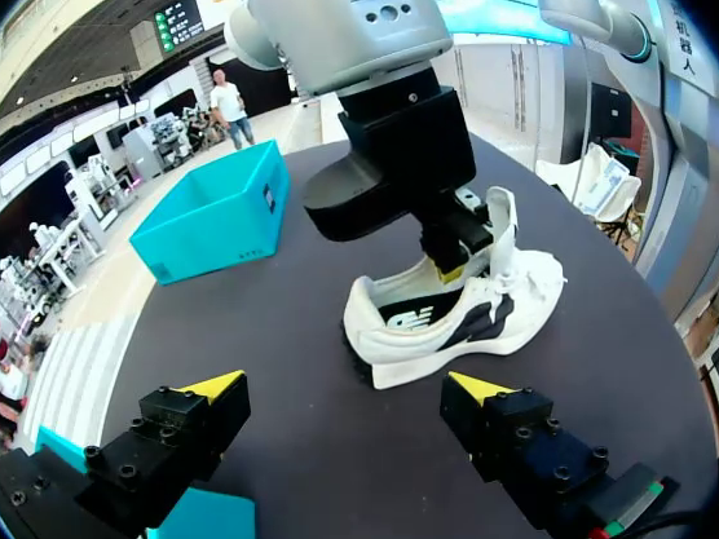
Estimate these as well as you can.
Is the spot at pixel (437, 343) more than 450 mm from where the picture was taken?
No.
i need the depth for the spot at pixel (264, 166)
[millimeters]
526 mm.
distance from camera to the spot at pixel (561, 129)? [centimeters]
133.8 cm.
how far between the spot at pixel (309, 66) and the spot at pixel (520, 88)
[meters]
4.082 m.
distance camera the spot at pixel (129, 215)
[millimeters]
3921 mm.
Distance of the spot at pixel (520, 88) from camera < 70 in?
No.
